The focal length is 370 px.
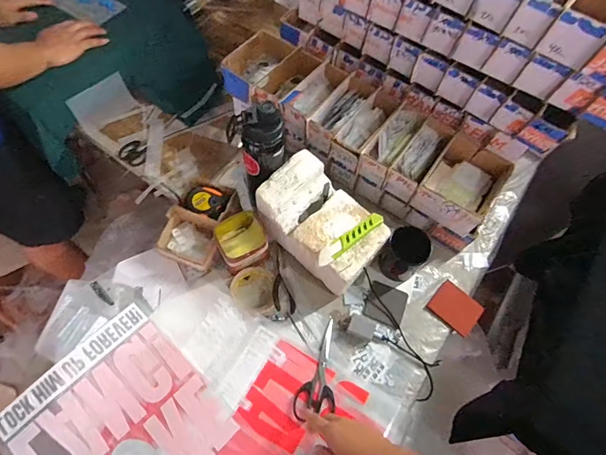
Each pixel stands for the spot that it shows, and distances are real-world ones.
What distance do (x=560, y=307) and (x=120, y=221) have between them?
125.1 cm

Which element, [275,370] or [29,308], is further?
[29,308]

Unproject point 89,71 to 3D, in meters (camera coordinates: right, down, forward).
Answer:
(-0.523, -0.380, 0.902)

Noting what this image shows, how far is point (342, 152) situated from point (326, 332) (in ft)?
1.18

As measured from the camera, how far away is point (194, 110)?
95.9 centimetres

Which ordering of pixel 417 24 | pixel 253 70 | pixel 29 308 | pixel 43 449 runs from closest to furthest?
pixel 43 449, pixel 417 24, pixel 253 70, pixel 29 308

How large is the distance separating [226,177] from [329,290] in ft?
1.12

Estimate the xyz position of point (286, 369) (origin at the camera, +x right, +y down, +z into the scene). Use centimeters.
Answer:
(-3.0, 26.0, 67.9)

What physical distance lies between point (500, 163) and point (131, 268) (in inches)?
29.69

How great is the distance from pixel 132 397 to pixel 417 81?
82.3 centimetres

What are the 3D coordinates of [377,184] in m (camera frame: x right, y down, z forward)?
(0.153, -0.088, 0.763)

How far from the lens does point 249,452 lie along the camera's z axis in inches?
24.40

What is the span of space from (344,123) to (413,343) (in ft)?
1.48

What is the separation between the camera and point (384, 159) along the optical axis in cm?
75.2

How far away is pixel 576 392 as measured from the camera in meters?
1.02

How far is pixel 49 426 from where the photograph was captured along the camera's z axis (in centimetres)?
60.1

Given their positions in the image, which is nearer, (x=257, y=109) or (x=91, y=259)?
(x=257, y=109)

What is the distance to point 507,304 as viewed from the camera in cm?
123.1

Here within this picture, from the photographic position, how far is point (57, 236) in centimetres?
112.1

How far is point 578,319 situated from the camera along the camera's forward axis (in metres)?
1.03

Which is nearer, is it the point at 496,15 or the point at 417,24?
the point at 496,15

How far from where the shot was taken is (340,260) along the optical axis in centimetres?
66.3

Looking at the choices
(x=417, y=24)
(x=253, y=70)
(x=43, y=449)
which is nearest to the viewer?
(x=43, y=449)
